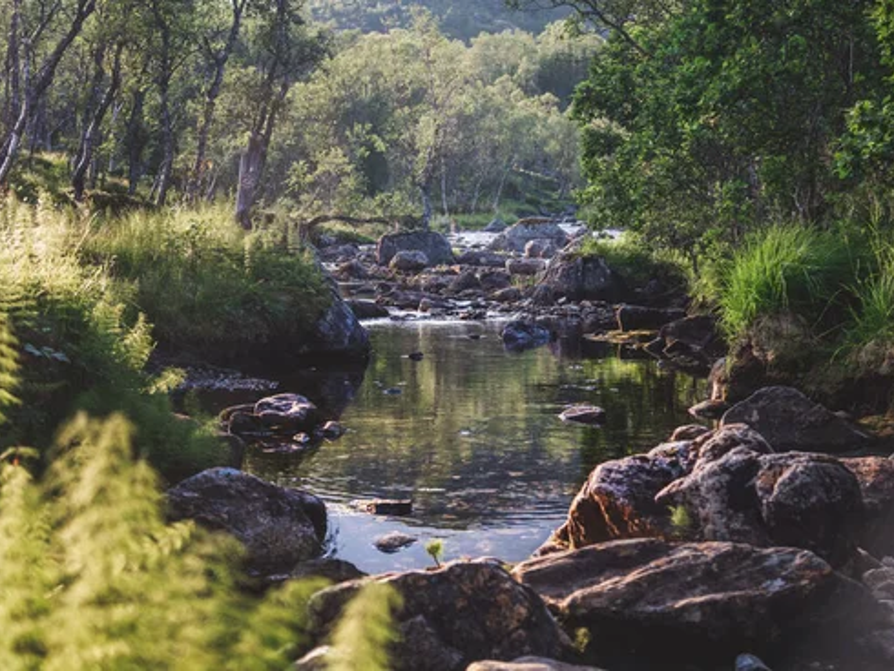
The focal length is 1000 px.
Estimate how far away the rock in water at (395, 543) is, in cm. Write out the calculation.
Edges: (377, 549), (415, 535)
True span ≈ 35.7 cm
Apparent span = √((415 - 377)² + (549 - 535)²) = 40 px
Distance = focal length × true span / apparent span = 1000 × 35.7 / 40 = 892.5 cm
